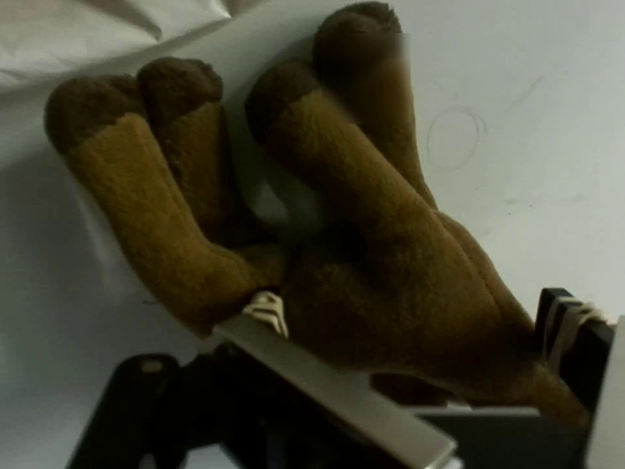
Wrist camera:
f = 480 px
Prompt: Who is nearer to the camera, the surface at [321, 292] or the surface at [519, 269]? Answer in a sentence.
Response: The nearer to the camera, of the surface at [321, 292] and the surface at [519, 269], is the surface at [321, 292].

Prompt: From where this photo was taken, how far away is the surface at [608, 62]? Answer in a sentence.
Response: The scene depth at the surface at [608, 62] is 17.8cm.

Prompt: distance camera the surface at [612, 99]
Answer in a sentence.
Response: In camera coordinates, the surface at [612, 99] has a depth of 18.2cm.

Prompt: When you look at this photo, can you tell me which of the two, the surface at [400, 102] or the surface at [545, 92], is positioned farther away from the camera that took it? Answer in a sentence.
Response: Depth comparison of the surface at [400, 102] and the surface at [545, 92]: the farther is the surface at [545, 92].

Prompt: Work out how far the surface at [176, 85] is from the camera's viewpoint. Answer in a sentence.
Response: The surface at [176, 85] sits 15.0cm from the camera.

